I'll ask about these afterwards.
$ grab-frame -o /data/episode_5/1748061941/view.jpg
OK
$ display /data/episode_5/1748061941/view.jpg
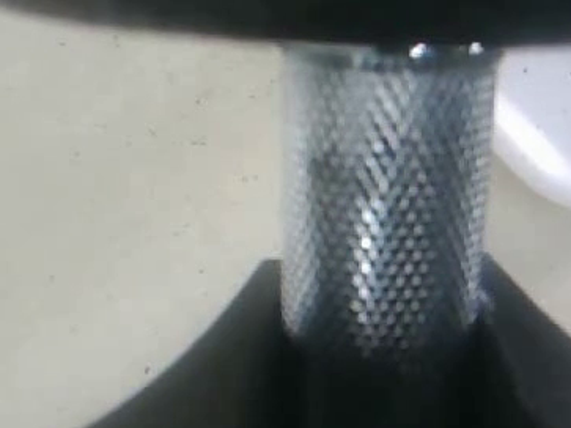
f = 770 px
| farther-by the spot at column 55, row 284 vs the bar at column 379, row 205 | 17.8 cm |
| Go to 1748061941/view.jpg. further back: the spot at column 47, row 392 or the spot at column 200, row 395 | The spot at column 47, row 392 |
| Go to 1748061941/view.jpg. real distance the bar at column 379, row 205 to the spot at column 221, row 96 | 20.1 cm |
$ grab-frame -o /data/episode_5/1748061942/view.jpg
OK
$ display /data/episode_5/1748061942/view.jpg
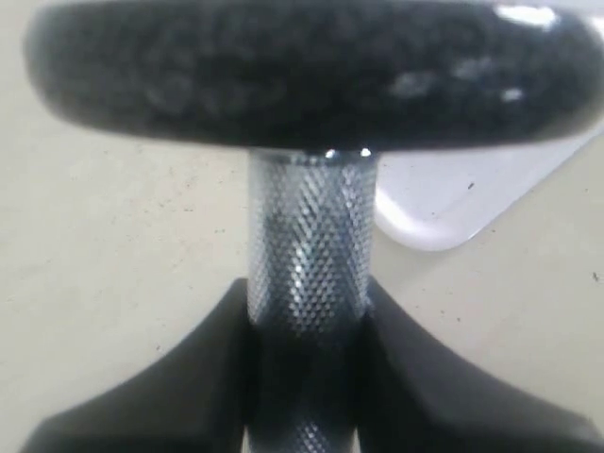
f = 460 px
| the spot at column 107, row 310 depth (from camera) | 24.6 cm |
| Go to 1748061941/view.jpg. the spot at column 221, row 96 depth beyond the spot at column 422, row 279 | 19.0 cm |
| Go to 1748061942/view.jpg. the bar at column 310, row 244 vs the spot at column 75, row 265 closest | The bar at column 310, row 244 |
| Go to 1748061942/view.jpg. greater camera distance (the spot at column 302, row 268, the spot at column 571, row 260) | The spot at column 571, row 260 |
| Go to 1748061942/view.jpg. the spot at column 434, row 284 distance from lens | 24.4 cm |
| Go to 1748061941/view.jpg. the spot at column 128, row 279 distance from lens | 26.0 cm |
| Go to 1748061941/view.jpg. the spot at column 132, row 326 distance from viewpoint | 25.4 cm |
